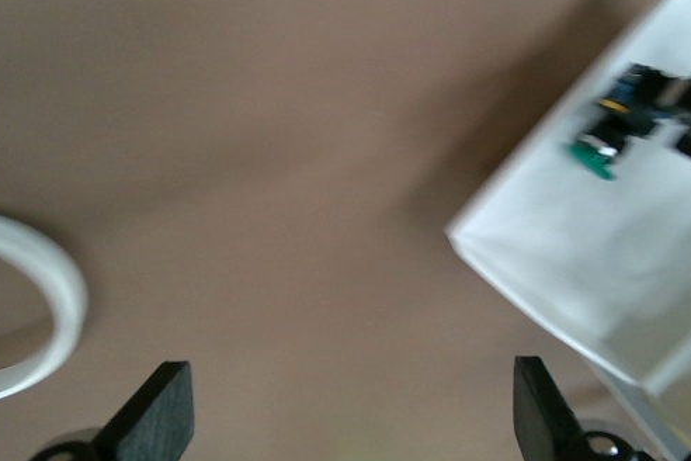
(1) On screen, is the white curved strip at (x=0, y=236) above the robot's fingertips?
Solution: yes
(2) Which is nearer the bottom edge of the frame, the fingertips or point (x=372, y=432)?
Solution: point (x=372, y=432)
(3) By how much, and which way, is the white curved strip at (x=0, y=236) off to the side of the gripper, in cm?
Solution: 25.5 centimeters left
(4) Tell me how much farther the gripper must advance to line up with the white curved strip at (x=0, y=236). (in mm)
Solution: 202 millimeters
